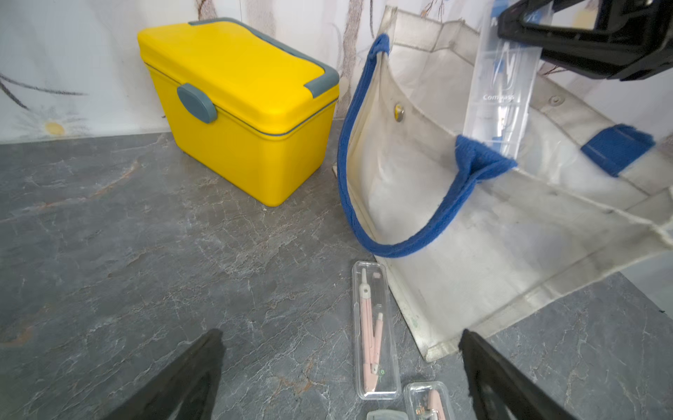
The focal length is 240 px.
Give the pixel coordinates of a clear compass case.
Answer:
[502, 90]

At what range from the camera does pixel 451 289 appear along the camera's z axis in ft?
0.715

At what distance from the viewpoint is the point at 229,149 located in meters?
0.302

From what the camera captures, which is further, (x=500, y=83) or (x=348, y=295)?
(x=348, y=295)

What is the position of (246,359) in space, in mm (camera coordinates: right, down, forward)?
(-95, 142, 234)

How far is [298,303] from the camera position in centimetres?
27.7

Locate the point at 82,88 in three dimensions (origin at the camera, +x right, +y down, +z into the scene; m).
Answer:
(-0.380, -0.163, 0.343)

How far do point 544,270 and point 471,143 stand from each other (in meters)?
0.097

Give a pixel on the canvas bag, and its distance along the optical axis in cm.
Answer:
(473, 261), 19.2 cm

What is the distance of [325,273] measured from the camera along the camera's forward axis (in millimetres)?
307

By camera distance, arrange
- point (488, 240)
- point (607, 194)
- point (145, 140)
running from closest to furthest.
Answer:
point (488, 240), point (607, 194), point (145, 140)

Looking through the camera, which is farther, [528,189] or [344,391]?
[344,391]

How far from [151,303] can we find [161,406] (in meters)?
0.233

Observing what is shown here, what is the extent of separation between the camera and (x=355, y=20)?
45.4 cm

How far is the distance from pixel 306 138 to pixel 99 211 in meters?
0.267

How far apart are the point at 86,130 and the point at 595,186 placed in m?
0.656

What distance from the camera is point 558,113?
0.248 m

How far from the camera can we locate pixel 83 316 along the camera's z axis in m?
0.225

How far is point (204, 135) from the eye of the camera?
1.015 ft

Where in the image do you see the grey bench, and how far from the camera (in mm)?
(109, 236), 273 mm
